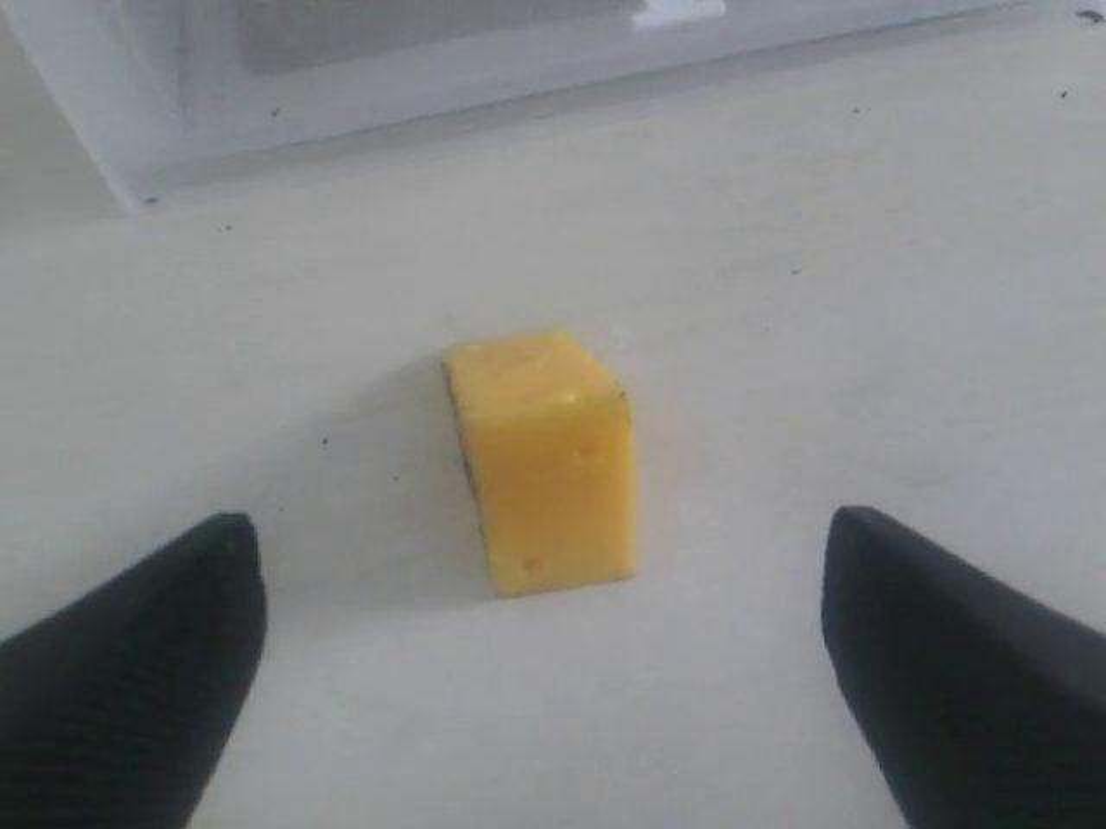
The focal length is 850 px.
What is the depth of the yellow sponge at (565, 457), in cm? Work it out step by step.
True size ≈ 3.1 cm
Endpoints: (471, 473), (633, 446)
Size in pixels = √((633 - 471)² + (473 - 446)²) = 164 px
Depth = focal length × true size / size in pixels = 850 × 3.1 / 164 = 16.1 cm
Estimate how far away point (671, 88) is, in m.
0.28
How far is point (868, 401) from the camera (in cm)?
21.3
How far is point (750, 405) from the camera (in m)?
0.21
